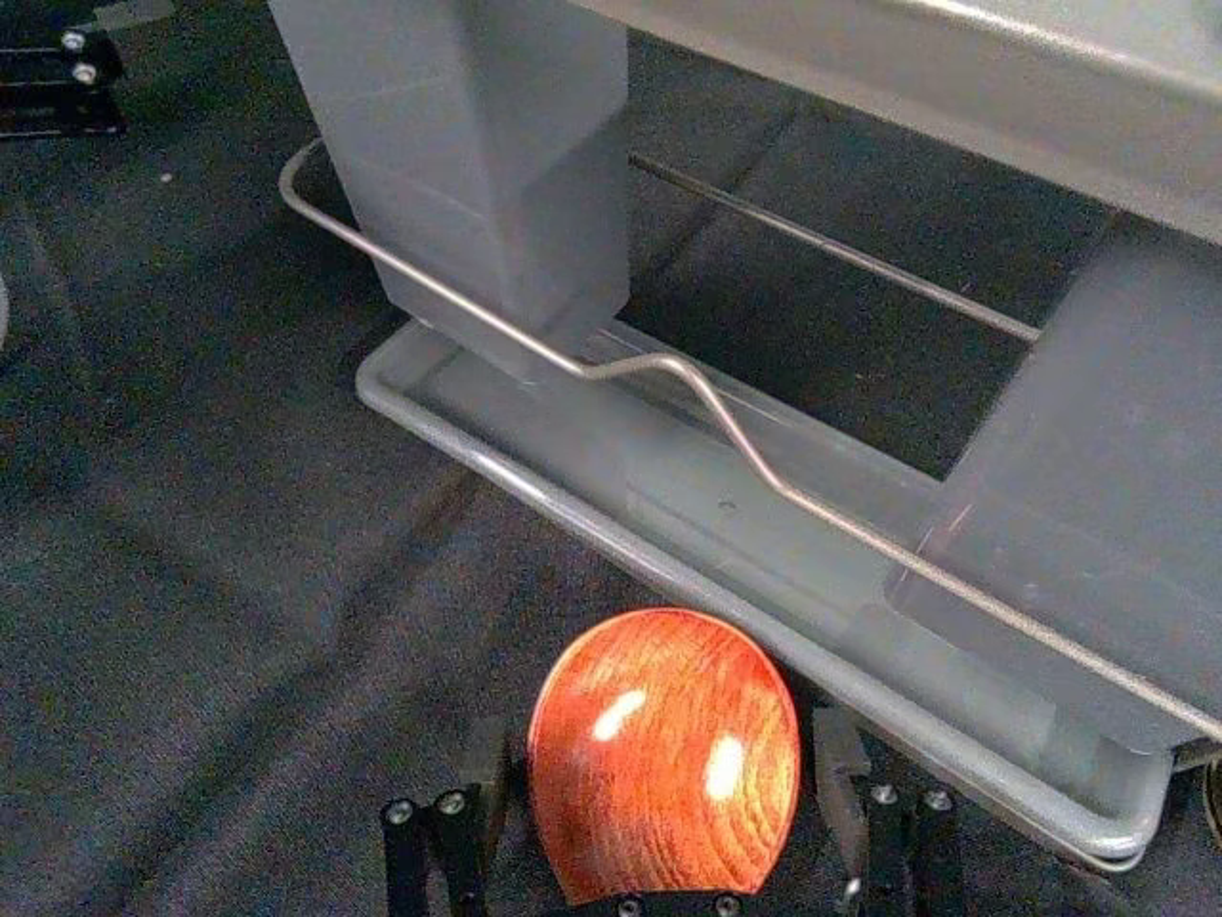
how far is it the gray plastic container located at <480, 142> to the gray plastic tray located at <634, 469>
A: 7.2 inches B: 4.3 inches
B
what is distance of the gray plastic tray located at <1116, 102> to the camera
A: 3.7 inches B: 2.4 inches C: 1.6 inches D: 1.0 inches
B
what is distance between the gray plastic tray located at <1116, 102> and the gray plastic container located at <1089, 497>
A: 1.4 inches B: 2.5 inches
B
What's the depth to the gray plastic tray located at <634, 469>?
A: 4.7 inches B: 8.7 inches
B
